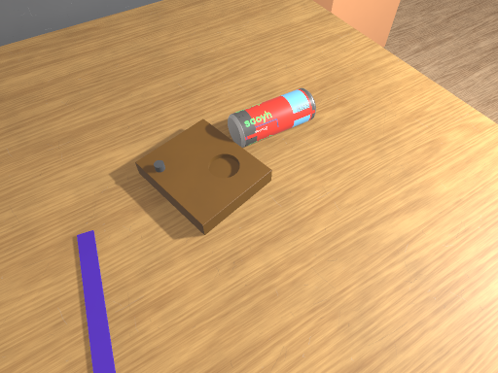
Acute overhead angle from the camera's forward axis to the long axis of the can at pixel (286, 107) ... 60 degrees
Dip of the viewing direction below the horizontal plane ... 53 degrees
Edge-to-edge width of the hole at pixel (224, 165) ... 0.044 metres
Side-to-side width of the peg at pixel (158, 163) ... 0.014 metres
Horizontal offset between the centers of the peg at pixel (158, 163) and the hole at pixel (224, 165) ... 0.089 metres
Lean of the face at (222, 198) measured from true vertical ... 90 degrees
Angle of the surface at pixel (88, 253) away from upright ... 90 degrees
